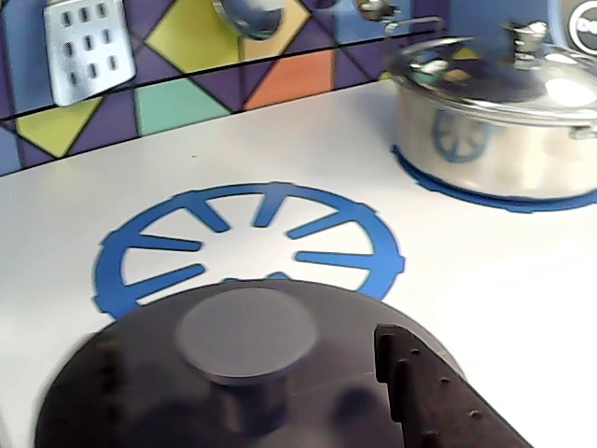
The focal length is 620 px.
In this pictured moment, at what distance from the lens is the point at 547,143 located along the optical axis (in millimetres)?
205

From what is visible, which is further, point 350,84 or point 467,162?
point 350,84

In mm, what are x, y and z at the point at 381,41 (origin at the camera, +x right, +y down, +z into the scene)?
(35, -101, 339)

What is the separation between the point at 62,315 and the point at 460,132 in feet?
0.470

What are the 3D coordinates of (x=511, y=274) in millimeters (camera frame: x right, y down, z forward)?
(57, 16, 181)

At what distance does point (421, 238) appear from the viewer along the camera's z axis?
200 mm

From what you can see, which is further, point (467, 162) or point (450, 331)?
point (467, 162)

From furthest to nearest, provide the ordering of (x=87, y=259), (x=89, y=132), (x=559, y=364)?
(x=89, y=132)
(x=87, y=259)
(x=559, y=364)

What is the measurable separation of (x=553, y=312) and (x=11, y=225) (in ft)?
0.618

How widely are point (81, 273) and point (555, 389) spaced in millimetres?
140

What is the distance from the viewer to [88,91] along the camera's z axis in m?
0.243

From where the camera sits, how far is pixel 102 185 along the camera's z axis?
0.244 metres

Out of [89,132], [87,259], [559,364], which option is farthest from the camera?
[89,132]

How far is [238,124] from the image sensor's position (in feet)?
0.983

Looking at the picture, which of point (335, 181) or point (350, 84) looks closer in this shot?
point (335, 181)

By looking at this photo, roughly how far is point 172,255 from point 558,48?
0.588ft

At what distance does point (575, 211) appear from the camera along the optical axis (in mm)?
217

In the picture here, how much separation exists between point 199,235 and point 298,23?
0.147m

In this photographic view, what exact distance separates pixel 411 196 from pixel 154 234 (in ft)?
0.309

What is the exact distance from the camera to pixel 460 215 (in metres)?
0.215

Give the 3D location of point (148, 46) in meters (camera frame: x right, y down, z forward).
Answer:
(-0.077, -0.079, 0.270)

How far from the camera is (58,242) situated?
0.206 metres

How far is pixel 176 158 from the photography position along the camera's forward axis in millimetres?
266
